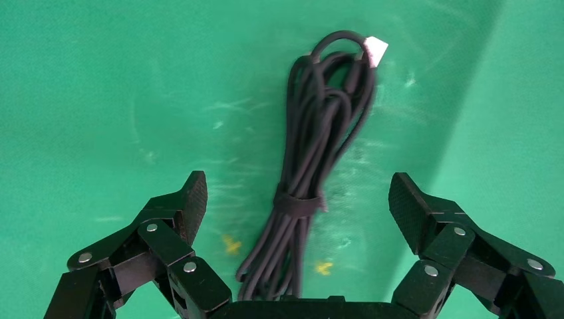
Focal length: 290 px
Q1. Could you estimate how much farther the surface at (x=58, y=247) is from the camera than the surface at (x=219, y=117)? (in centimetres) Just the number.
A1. 2.6

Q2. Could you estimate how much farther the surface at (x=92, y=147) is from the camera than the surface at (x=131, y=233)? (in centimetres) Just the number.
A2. 7.3

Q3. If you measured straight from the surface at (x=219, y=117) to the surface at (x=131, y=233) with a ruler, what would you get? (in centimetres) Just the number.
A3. 8.6

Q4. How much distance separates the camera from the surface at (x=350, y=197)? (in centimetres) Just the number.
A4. 18.0

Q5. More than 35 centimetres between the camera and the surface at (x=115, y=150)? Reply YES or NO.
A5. NO

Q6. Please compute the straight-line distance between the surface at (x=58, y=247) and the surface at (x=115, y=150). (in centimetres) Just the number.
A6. 8.5

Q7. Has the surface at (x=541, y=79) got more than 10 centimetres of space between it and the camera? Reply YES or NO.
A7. YES

